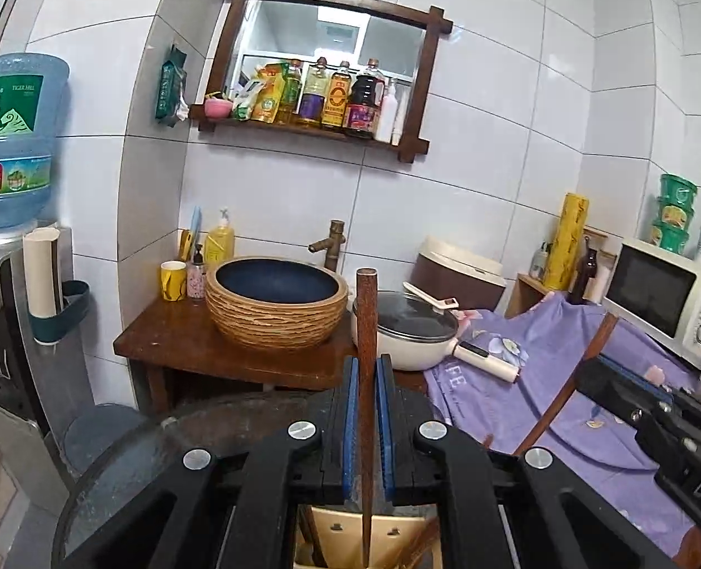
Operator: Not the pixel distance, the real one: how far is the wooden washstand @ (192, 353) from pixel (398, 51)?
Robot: About 43 inches
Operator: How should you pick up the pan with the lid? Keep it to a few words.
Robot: By its handle, keeping it level.
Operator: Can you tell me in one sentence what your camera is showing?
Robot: My gripper is holding an upright brown wooden stick in a tiled room with a round basin on a wooden counter, a lidded pan, a purple cloth, a microwave and a mirror with bottles on its shelf.
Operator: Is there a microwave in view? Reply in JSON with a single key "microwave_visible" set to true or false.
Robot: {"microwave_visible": true}
